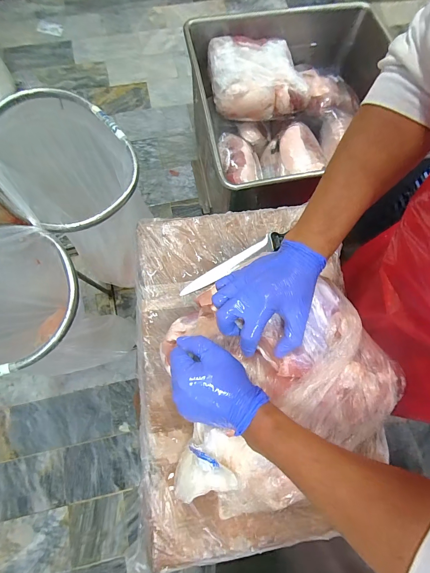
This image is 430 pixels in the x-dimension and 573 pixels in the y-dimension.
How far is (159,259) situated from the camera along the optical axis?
56.0 centimetres

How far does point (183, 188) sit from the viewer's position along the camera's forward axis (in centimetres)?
144.7

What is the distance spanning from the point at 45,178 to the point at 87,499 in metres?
1.118

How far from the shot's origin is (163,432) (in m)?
0.467

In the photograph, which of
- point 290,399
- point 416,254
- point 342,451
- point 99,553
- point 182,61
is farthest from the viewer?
point 182,61

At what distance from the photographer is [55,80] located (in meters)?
1.533

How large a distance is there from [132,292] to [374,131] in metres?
1.129

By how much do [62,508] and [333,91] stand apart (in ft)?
5.752

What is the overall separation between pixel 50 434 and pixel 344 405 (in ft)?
3.829

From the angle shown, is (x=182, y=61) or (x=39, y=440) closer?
(x=39, y=440)

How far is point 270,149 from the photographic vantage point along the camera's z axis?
0.944 metres

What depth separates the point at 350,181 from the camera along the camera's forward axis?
0.339 metres

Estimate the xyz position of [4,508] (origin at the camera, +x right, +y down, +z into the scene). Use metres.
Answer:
(-0.750, 0.792, 1.016)

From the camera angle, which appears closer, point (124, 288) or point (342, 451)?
point (342, 451)

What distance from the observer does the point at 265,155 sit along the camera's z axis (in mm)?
947

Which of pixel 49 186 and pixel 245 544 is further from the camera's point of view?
pixel 49 186

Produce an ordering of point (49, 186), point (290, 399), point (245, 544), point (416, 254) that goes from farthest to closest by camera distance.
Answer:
point (49, 186) → point (245, 544) → point (290, 399) → point (416, 254)

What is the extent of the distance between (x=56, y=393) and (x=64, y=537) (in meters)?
0.487

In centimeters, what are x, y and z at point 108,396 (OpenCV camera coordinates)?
(-42.9, 44.5, 115.2)

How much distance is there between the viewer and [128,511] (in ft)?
3.435

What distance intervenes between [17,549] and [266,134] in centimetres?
168.8

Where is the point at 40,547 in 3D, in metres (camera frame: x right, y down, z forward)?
(-0.603, 0.902, 0.984)

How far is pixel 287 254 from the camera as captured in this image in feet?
1.201
